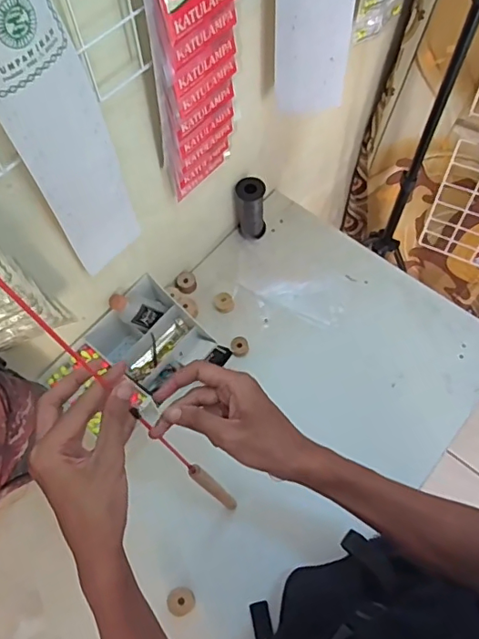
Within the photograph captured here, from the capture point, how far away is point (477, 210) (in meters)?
1.026

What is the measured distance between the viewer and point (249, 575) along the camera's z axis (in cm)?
70.3

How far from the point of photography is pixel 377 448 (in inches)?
31.89

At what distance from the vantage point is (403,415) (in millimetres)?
792

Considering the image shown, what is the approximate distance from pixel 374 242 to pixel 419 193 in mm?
149

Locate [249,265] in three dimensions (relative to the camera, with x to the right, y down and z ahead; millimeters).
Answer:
(18, -95, 901)

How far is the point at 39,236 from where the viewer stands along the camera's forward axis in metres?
0.554

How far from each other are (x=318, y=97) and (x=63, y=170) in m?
0.404

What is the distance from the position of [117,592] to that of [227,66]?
1.749 ft

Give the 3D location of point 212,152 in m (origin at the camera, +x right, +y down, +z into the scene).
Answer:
(-0.037, -0.229, 0.694)

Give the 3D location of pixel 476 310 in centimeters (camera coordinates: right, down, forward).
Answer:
(59.8, -2.4, 131.5)

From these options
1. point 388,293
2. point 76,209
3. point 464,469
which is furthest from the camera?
point 464,469

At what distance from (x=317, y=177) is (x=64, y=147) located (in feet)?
2.437

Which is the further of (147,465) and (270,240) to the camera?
(270,240)

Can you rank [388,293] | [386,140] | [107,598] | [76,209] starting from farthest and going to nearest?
[386,140] > [388,293] > [76,209] > [107,598]

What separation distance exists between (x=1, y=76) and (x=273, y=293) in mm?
560

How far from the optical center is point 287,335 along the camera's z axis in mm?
865

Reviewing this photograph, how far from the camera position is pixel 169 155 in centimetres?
63.5

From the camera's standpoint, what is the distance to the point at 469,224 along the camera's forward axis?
1.072m

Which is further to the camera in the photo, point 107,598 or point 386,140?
point 386,140

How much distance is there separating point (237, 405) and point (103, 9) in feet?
1.228

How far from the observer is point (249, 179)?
2.759ft
